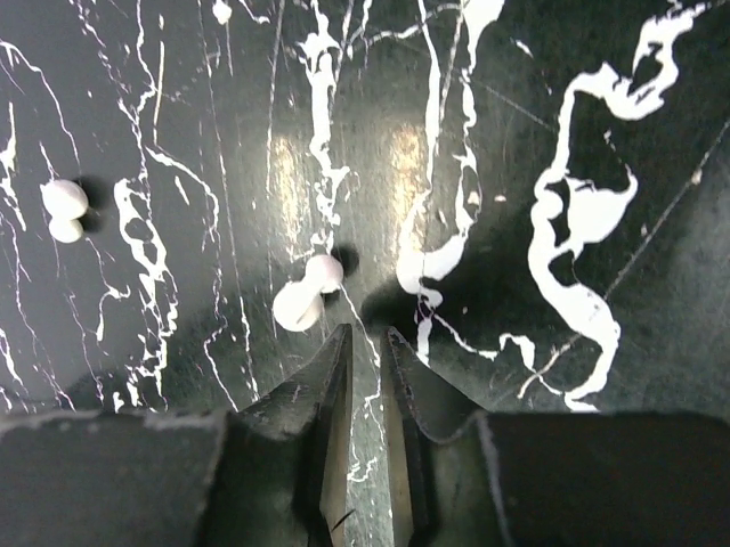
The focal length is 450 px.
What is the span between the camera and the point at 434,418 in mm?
74

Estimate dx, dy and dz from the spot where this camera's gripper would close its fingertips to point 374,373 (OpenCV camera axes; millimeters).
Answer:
(4, 15, 12)

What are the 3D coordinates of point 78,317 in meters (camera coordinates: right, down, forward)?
(-0.155, 0.021, 0.236)

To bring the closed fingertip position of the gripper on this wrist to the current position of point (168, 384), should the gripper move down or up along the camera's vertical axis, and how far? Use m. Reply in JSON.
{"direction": "down", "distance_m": 0.033}

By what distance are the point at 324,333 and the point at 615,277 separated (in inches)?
3.80

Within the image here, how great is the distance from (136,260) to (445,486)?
190 mm

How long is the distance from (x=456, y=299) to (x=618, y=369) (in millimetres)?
48

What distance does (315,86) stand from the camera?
0.435 feet

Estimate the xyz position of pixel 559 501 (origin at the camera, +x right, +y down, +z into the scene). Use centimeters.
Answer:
(1.3, 1.5, 3.0)

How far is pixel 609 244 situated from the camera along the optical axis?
11.3 centimetres

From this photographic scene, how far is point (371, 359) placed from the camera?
0.159m

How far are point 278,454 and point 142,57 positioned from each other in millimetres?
165

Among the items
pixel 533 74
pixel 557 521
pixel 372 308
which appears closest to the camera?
pixel 557 521

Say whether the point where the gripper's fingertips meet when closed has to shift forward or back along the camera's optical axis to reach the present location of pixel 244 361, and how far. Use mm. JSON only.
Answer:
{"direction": "forward", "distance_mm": 40}

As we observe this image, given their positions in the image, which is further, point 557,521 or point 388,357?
point 388,357

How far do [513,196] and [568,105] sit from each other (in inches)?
0.99

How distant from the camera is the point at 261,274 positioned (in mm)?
168

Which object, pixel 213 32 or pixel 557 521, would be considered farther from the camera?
pixel 213 32

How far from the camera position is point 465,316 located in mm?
137

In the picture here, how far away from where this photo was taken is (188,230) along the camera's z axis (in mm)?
177

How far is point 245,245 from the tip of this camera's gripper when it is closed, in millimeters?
57

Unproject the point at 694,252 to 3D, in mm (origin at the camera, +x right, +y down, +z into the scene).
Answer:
(77, -6, 105)

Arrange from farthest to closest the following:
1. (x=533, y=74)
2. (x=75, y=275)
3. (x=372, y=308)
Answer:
(x=75, y=275)
(x=372, y=308)
(x=533, y=74)

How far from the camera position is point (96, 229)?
0.666 ft

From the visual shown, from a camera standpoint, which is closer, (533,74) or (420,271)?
(533,74)

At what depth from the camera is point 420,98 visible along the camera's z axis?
12.1 centimetres
